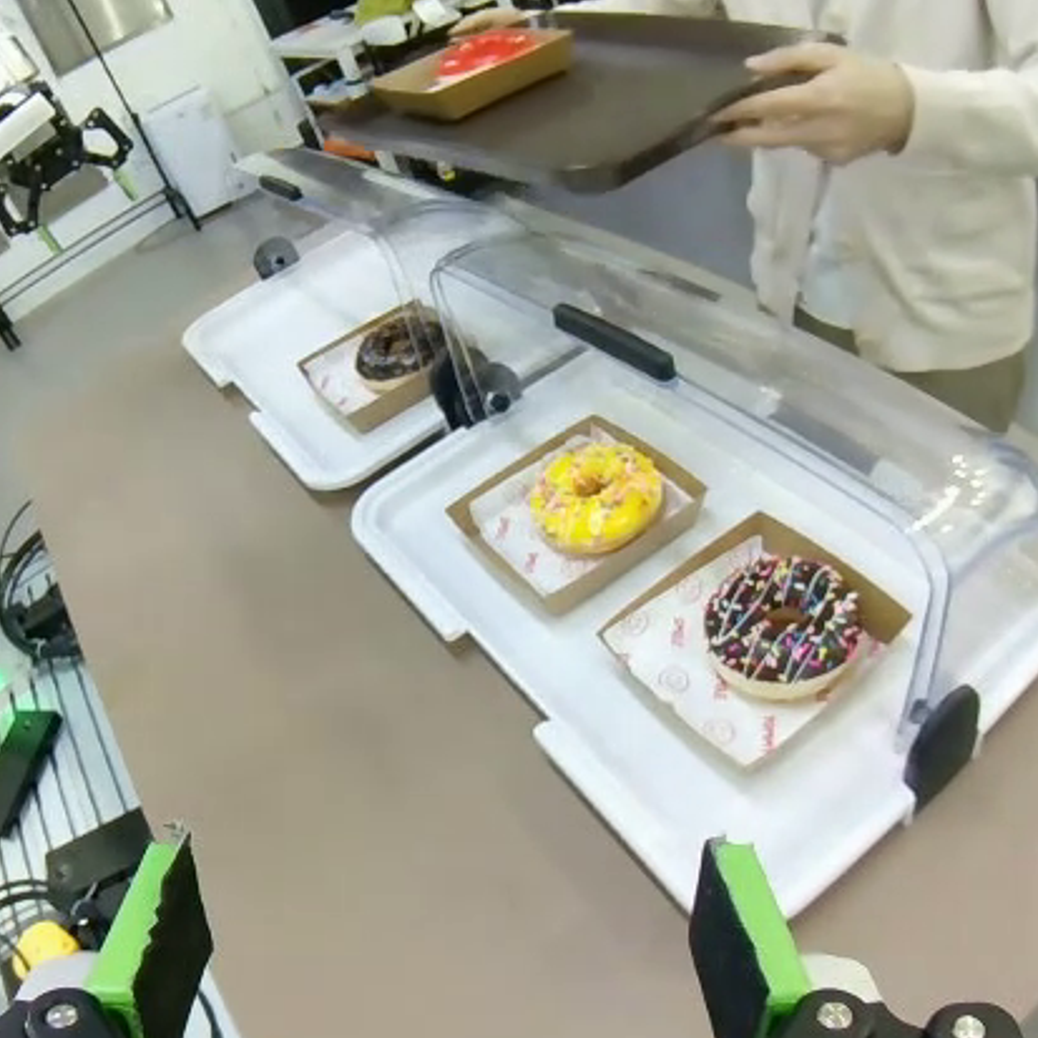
Q1. Which way must the yellow donut @ (596, 493) move to reach the dark sprinkled donut @ (390, 353), left or right? Format: JSON
A1. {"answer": "left"}

Q2. Does the yellow donut @ (596, 493) measure narrower than 19 cm? Format: JSON
A2. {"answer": true}

